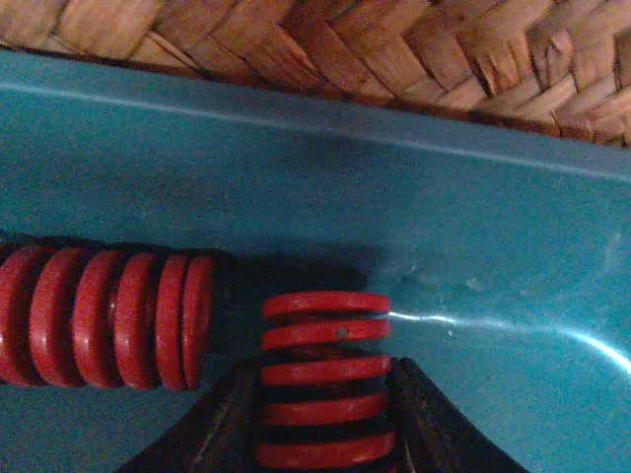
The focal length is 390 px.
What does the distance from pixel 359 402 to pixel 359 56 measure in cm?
6.3

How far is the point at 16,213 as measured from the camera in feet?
0.235

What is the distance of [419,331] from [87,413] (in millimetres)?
85

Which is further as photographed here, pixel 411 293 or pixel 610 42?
pixel 411 293

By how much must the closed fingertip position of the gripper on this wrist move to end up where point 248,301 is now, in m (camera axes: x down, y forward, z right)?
(-0.018, 0.006, -0.020)

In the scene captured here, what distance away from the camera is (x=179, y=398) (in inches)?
3.69

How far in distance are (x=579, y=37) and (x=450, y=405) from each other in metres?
0.065

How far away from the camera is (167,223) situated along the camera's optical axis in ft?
0.242

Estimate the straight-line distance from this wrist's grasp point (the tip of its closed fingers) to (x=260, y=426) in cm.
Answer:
2.0

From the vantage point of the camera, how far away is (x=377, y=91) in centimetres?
6.9

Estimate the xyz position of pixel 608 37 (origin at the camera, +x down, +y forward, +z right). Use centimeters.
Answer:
(-3.4, 6.3, 4.8)

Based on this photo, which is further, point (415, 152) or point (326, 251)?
point (326, 251)

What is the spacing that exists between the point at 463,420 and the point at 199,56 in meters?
0.070

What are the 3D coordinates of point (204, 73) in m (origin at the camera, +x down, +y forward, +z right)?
(-0.027, 0.061, -0.019)

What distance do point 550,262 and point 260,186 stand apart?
6.2 centimetres

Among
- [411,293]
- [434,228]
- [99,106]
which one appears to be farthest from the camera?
[411,293]

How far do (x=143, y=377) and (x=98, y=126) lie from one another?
1.97 inches

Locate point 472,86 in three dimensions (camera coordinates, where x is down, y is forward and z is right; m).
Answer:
(-0.028, 0.070, 0.028)

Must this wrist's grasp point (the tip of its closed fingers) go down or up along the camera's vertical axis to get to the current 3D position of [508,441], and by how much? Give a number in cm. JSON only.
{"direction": "down", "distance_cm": 1.9}

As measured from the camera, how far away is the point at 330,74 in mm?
64

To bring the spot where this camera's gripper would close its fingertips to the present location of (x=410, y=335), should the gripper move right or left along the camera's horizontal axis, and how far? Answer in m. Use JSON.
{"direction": "right", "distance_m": 0.023}

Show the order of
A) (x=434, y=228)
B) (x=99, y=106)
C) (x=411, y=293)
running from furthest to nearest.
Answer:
(x=411, y=293), (x=434, y=228), (x=99, y=106)

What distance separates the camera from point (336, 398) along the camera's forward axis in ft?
0.260

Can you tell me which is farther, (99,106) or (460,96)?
(460,96)

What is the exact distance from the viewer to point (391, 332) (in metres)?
0.104

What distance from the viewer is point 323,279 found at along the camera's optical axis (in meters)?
0.095

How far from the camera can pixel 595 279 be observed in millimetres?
85
